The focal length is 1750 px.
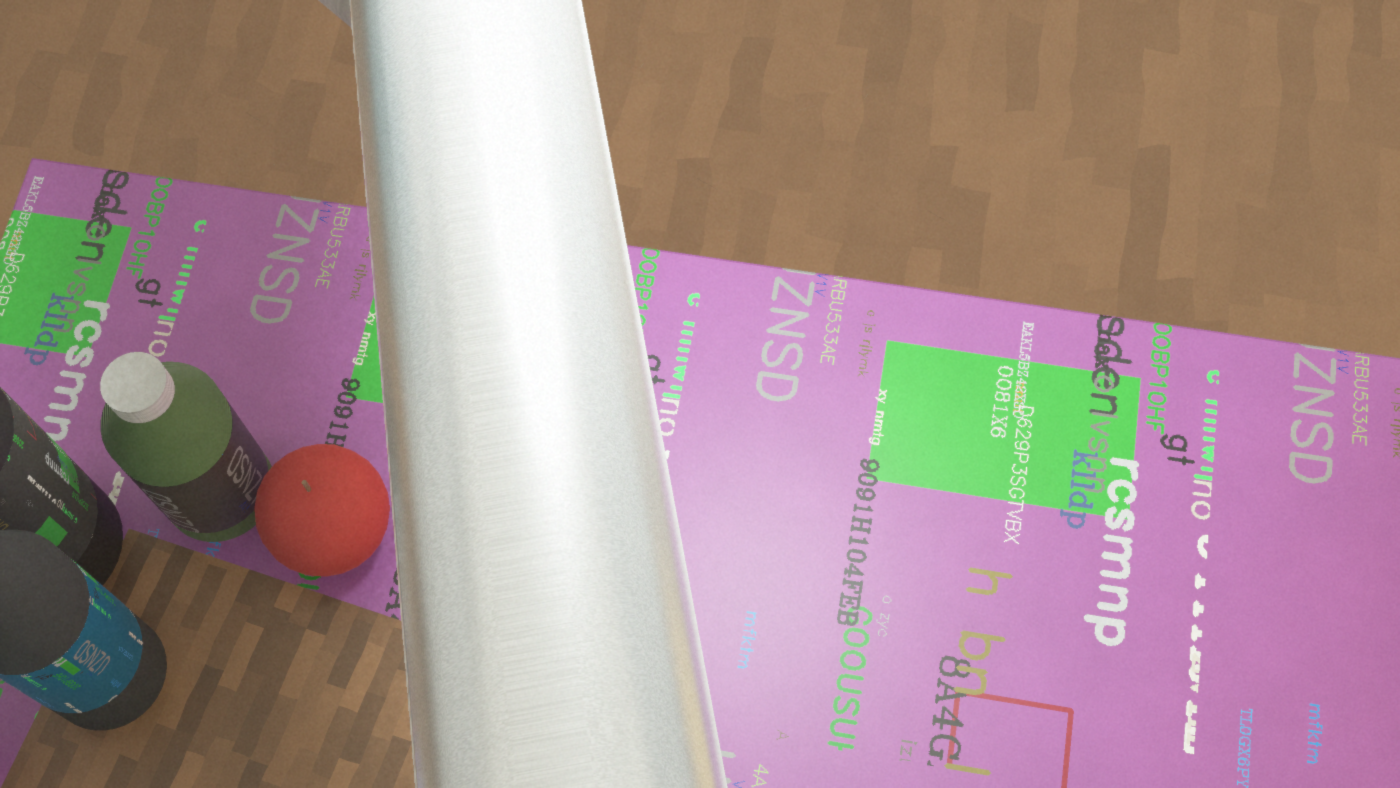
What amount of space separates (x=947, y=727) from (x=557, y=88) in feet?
1.584

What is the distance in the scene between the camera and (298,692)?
2.898ft

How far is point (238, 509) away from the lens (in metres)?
0.892

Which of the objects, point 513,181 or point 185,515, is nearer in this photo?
point 513,181

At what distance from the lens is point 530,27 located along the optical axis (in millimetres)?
500

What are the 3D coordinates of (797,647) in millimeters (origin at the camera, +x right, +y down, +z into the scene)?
(49, 129, 887)

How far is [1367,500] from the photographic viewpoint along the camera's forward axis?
91.1 centimetres

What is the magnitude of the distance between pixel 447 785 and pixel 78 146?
1.638 m

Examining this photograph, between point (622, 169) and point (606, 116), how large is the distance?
0.068 m

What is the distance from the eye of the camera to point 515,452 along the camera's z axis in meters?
0.416

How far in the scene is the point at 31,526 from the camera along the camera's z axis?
2.681ft

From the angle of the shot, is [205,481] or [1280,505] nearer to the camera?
[205,481]

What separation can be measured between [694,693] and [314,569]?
50.8 centimetres

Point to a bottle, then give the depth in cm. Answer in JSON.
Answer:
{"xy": [182, 445], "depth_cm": 81.9}

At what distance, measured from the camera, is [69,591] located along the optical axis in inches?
29.98

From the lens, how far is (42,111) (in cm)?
188.1

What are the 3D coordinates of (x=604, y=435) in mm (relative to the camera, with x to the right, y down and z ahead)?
(-23, 10, 425)

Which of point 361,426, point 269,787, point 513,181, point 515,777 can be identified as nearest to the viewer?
point 515,777
